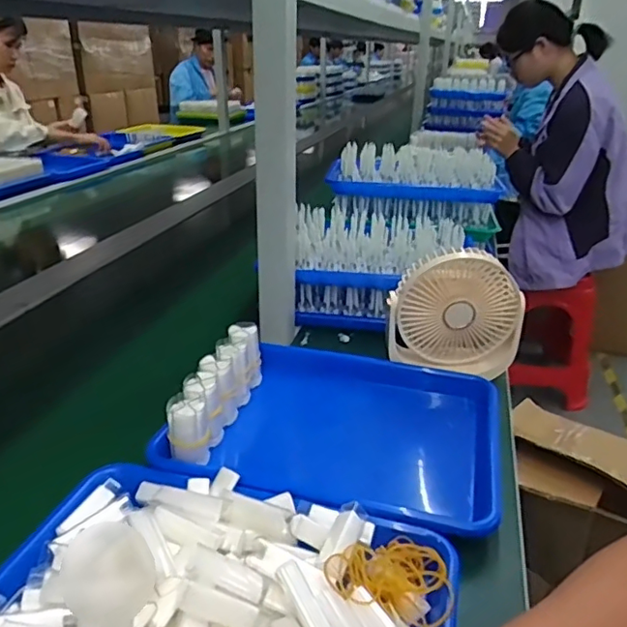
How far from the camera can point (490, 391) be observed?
63.8cm

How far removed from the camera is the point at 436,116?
6.819ft

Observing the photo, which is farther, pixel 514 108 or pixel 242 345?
pixel 514 108

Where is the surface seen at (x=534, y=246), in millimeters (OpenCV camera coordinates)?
(640, -195, 1622)

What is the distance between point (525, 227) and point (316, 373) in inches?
44.87

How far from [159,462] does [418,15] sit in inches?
75.30

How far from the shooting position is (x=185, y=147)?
2254 mm

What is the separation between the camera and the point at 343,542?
43.9 cm

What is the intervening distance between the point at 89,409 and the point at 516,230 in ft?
4.214

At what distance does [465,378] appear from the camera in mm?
647

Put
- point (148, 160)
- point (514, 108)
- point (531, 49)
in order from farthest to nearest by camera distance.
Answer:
point (514, 108) → point (148, 160) → point (531, 49)

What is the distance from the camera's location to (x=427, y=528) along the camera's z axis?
0.462 meters

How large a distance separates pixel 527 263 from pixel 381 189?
84.6 cm

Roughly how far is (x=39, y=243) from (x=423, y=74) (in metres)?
1.600

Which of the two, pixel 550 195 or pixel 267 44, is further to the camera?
pixel 550 195

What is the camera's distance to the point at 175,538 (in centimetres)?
41.5

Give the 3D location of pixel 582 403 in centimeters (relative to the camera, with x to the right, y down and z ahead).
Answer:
(91.1, 30.7, 190.3)

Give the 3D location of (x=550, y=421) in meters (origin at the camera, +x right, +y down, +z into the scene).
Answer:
(0.390, 0.178, 0.926)

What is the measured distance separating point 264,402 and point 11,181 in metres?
1.193

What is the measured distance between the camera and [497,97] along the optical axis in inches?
74.64

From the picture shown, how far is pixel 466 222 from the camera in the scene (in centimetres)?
100.2

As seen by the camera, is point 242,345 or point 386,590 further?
point 242,345

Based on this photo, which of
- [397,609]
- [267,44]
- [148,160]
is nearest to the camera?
[397,609]
